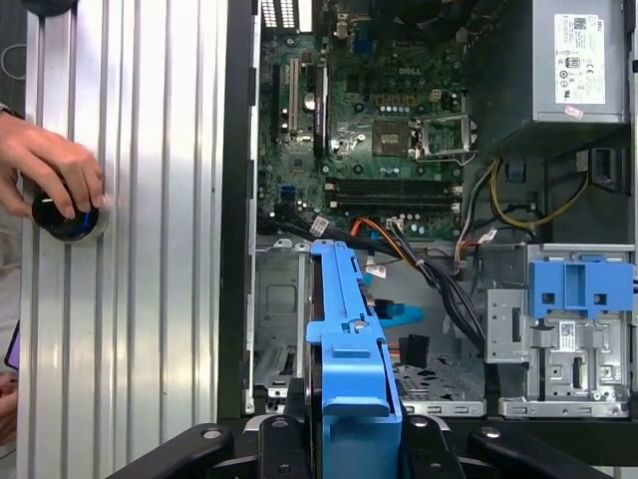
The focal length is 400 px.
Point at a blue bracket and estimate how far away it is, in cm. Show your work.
Location: (590, 286)
Endpoints: (581, 261), (581, 314)
Size in the image = 314 - 261 = 53 px
True size ≈ 4.3 cm
Distance = focal length * true size / size in the image = 400 * 4.3 / 53 = 32.5 cm
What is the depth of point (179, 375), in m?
0.48
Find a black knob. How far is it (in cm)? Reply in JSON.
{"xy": [63, 229], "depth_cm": 44.1}
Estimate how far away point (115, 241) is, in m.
0.48
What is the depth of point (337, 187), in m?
0.46
